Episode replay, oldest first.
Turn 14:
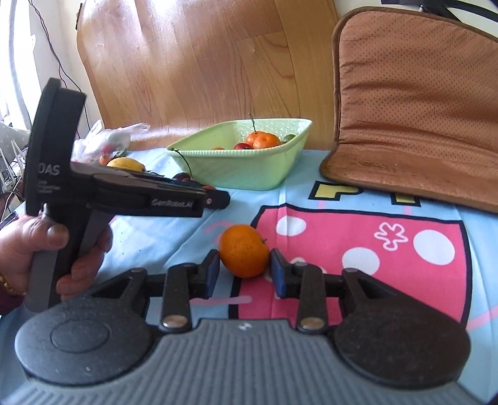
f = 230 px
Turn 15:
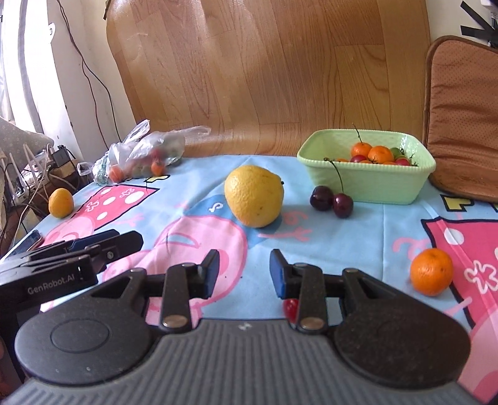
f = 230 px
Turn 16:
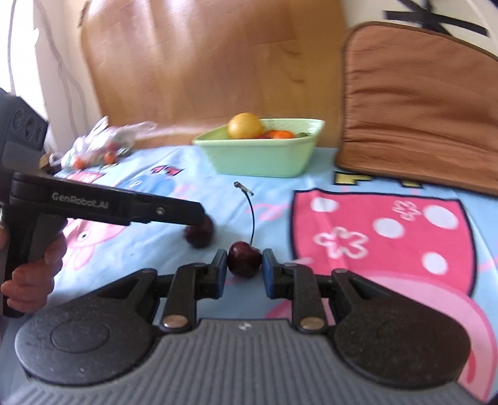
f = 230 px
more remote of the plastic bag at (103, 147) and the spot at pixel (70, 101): The spot at pixel (70, 101)
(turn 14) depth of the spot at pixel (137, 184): 13 cm
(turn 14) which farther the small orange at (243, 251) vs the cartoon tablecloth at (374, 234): The cartoon tablecloth
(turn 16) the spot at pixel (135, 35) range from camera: 44 cm
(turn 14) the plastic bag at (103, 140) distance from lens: 50 cm
